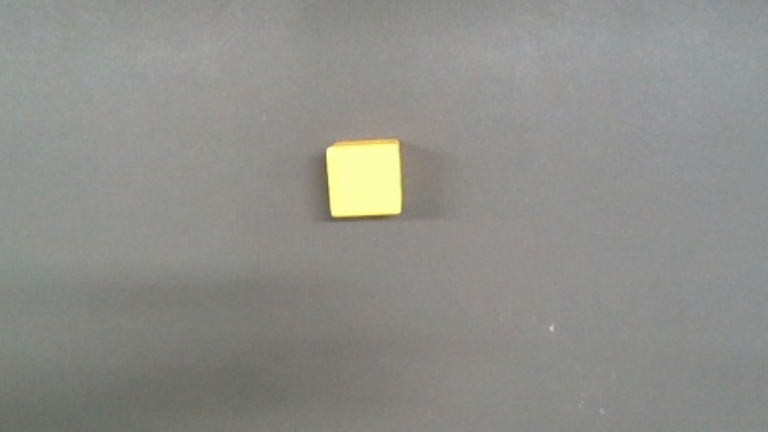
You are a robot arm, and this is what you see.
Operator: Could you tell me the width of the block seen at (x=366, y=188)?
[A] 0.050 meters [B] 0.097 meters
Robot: A
